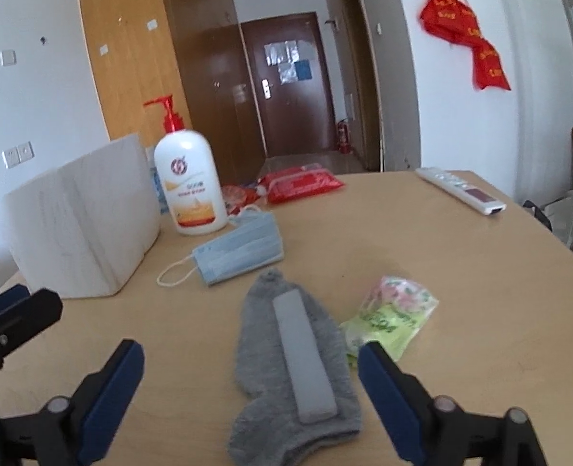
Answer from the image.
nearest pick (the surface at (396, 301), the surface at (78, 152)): The surface at (396, 301).
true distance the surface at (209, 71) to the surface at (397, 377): 93.4 inches.
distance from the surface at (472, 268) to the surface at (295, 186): 11.3 inches.
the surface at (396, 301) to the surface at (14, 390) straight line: 14.2 inches.
